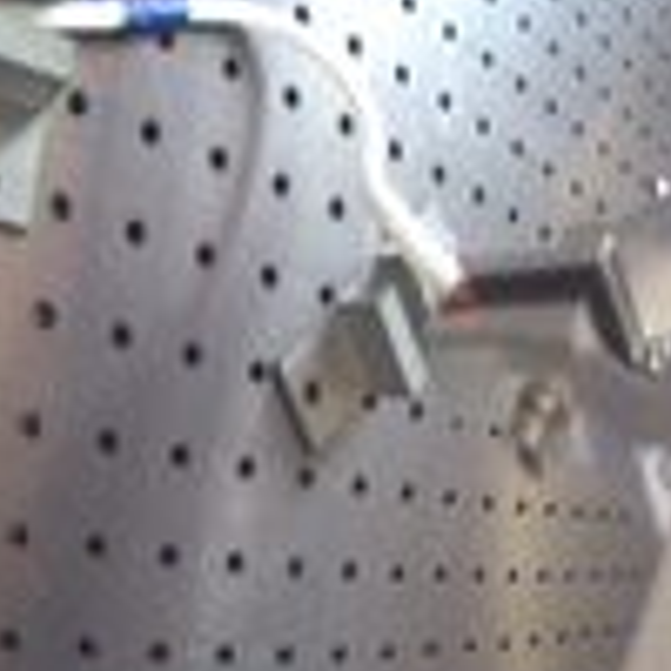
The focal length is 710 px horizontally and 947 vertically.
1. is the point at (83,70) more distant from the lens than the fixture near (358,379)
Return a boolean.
False
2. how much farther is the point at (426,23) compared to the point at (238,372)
0.053 metres.
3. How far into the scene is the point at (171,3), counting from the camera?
0.208 metres.
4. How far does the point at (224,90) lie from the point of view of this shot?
0.229 metres.
